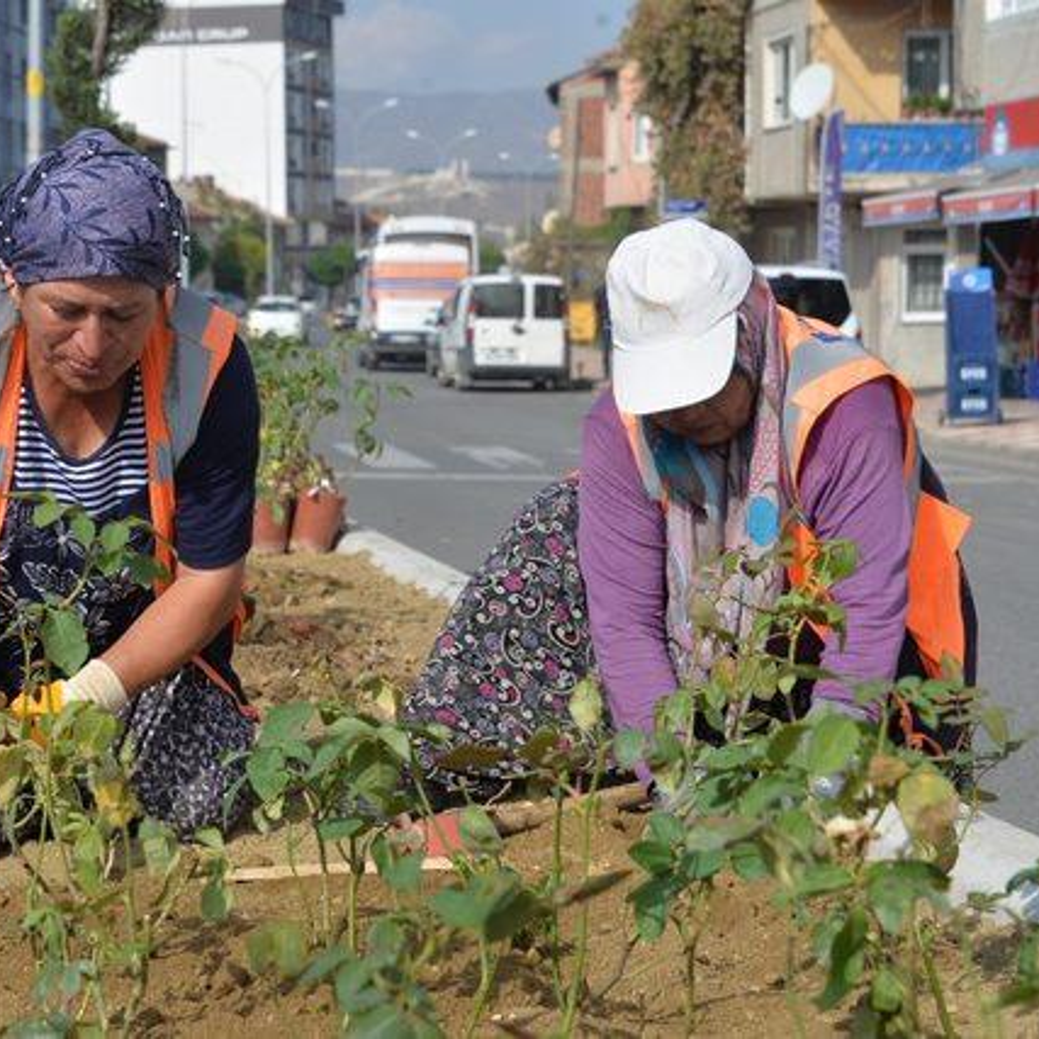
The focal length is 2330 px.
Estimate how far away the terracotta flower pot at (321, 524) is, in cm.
1093.8
